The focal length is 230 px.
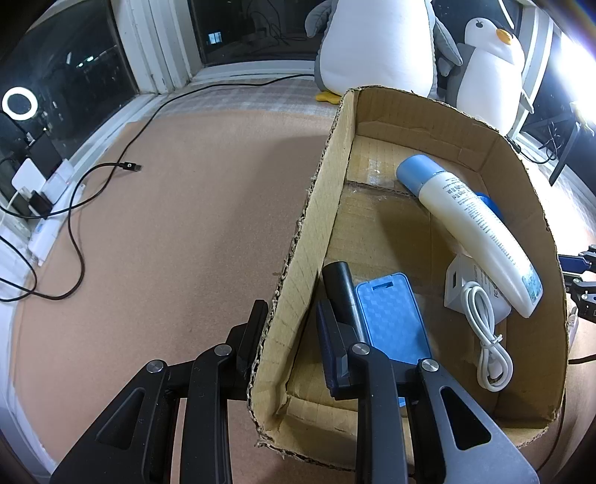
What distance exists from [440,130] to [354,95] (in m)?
0.095

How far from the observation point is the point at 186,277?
0.502 feet

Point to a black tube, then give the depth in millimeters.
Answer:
[341,290], 120 millimeters

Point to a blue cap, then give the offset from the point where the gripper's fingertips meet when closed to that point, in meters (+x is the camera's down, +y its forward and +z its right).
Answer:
(420, 172), offset (-0.090, 0.013, 0.093)

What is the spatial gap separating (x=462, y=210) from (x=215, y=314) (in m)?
0.172

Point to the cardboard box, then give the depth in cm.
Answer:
(313, 223), 10.8 cm

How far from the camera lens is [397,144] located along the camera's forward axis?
20.9cm

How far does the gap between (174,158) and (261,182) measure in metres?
0.123

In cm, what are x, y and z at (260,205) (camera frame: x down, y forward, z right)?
(-3.4, 18.0, -2.6)

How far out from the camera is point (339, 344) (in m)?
0.082

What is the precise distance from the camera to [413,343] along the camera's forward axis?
0.363 ft

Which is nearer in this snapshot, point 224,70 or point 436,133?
point 436,133

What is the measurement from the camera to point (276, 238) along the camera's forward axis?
0.164 metres

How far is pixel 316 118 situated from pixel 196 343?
26.2 cm

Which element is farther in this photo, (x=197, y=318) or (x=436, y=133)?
(x=436, y=133)

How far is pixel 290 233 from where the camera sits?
166mm

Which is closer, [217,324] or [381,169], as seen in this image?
[217,324]

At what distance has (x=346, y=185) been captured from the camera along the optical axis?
18.1 cm

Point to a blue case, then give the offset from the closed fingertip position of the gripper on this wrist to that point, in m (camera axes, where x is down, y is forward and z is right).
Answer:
(391, 320), offset (0.006, -0.012, 0.056)

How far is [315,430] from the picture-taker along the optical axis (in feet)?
0.307

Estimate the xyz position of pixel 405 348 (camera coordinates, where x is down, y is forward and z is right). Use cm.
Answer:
(5.6, 11.0, 6.3)
